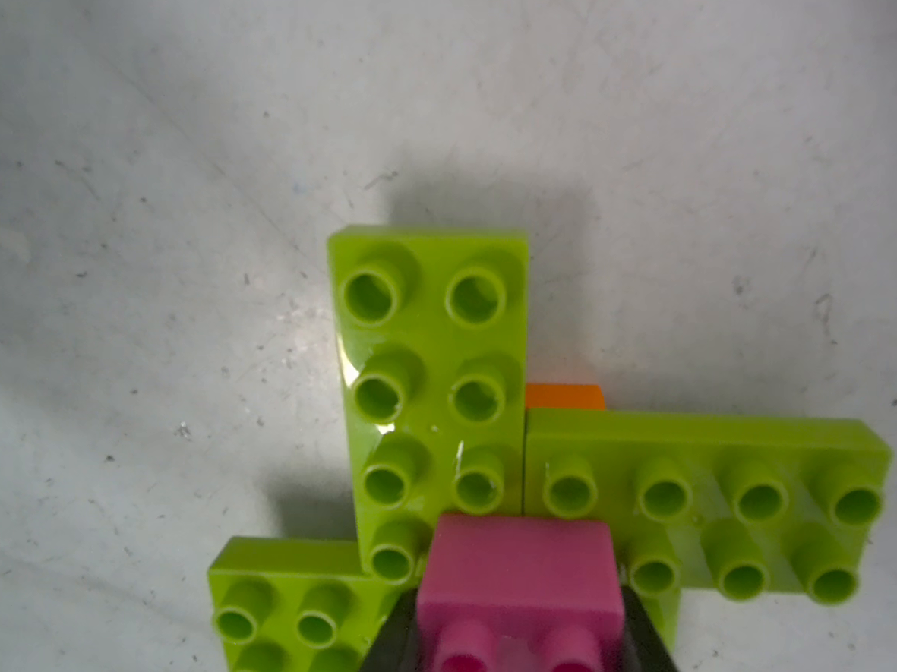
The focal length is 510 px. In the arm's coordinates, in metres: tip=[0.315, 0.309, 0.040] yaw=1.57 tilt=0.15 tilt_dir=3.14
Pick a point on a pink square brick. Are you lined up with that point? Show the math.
Pink square brick: pixel (522, 584)
Spot straight below the gripper: (526, 621)
Error right in the picture ≈ -0.001 m
Error up in the picture ≈ 0.019 m
Picture right, in the arm's axes = (cos(yaw), sin(yaw)) = (cos(1.57), sin(1.57)) = (0.001, 1.000)
Picture up, in the arm's axes = (-sin(yaw), cos(yaw)) = (-1.000, 0.001)
Move = error right × picture right + error up × picture up = -0.001 × (0.001, 1.000) + 0.019 × (-1.000, 0.001) = (-0.019, -0.001) m
Target = tip + move = (0.315, 0.309) + (-0.019, -0.001) = (0.296, 0.308) m
Length of the move = √((-0.019)² + (-0.001)²) = 0.019 m
Lined up (within 0.02 m)? 0.019 < 0.02, so yes
